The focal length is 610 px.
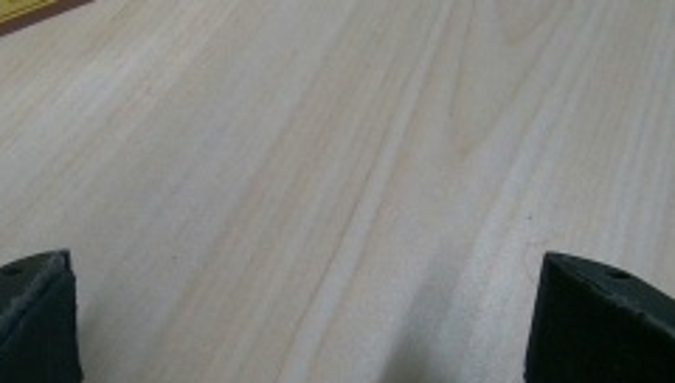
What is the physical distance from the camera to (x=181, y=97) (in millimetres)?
128

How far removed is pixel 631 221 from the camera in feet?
0.479

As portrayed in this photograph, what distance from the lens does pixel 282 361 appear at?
0.350 feet

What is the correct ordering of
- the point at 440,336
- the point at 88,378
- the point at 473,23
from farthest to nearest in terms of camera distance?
the point at 473,23 → the point at 440,336 → the point at 88,378

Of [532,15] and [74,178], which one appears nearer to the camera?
[74,178]

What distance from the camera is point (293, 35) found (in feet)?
0.478

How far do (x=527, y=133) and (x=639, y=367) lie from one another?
0.084 m

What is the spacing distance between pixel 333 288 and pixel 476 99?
0.204 feet

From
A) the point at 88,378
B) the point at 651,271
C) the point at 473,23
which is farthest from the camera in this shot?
the point at 473,23

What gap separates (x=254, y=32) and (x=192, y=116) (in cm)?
2.9

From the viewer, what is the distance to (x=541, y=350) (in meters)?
0.092

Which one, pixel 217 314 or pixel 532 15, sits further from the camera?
pixel 532 15

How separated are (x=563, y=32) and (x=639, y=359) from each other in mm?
117

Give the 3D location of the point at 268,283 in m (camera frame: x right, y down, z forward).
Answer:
(-0.013, 0.017, 0.113)

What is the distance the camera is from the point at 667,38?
0.598ft

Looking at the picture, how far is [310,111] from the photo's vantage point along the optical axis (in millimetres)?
136

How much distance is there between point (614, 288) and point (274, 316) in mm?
55

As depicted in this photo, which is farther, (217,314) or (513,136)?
(513,136)

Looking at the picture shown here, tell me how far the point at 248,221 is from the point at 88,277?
32 millimetres

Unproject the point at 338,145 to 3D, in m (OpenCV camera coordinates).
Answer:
(0.000, -0.010, 0.134)

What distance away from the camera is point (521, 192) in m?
0.141

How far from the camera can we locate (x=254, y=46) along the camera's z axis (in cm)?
14.1

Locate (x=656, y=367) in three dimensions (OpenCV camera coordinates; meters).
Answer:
(0.035, 0.020, 0.072)
